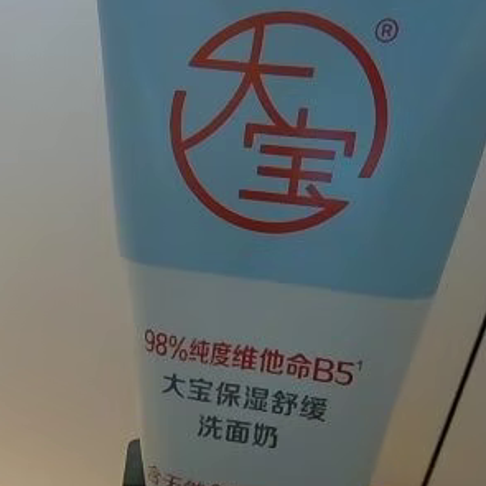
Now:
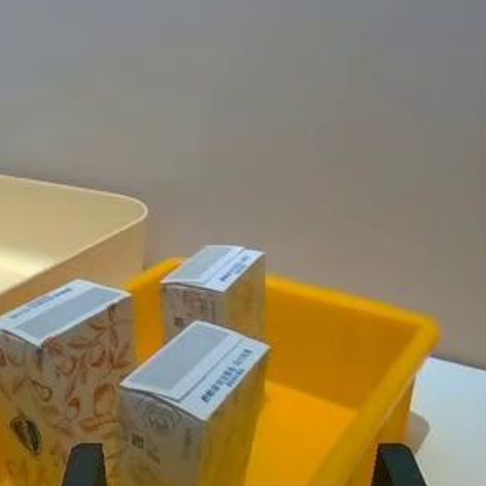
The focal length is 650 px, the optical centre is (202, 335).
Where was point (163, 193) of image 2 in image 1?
out of view
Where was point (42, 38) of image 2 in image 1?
out of view
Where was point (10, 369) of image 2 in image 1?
out of view
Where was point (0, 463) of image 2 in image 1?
out of view
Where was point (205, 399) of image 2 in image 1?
out of view
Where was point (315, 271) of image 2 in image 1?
out of view
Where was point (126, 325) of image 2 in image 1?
out of view
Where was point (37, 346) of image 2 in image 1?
out of view
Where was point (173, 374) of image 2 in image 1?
out of view
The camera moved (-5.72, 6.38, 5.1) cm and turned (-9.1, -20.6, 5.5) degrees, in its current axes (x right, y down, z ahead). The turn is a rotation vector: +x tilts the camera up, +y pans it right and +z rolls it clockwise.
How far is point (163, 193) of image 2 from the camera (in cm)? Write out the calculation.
In image 1: out of view, so can't triangulate
Estimated depth ≈ 52.6 cm
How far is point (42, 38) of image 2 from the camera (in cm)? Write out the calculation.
In image 1: out of view, so can't triangulate
Estimated depth ≈ 51.8 cm
